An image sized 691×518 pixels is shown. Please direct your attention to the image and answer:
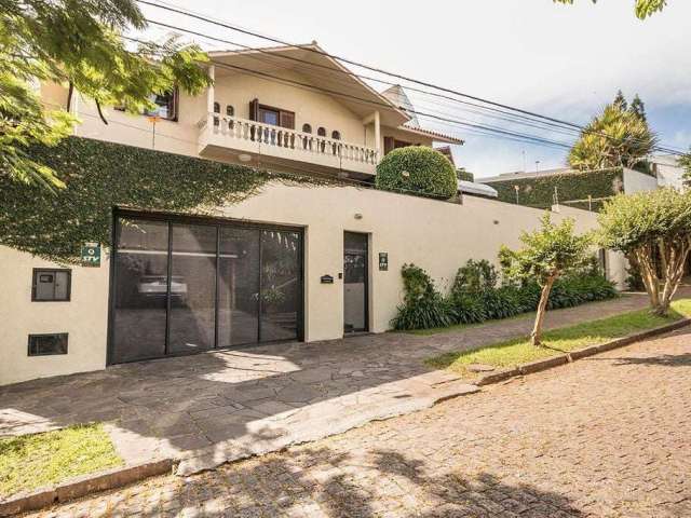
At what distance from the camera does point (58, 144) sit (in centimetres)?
666

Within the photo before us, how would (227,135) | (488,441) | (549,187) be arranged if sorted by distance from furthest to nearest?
(549,187) > (227,135) > (488,441)

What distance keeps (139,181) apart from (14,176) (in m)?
1.94

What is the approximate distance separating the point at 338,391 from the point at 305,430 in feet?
4.55

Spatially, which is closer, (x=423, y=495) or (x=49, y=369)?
(x=423, y=495)

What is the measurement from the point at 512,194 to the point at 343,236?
1985 centimetres

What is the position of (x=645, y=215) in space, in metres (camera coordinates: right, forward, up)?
(7.66, 10.25, 1.12)

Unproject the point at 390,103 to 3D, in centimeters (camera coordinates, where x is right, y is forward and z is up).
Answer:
(184, 1642, 639)

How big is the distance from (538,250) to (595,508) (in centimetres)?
557

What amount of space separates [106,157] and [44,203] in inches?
50.3

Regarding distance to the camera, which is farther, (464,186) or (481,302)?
(464,186)

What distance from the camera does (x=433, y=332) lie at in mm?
10211

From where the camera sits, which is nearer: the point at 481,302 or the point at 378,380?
the point at 378,380

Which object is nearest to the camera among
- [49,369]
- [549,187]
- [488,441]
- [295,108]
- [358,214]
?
[488,441]

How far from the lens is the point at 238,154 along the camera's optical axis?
13.7 meters

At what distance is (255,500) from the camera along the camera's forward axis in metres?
3.05

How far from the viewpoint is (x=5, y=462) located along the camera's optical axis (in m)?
3.53

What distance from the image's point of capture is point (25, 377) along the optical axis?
6312 mm

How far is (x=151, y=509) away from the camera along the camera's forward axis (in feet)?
9.73

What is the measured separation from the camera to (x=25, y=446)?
151 inches

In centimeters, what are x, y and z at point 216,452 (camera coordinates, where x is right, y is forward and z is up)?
(-122, 379, -184)

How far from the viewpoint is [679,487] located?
9.99 feet

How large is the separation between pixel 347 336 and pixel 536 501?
7516mm
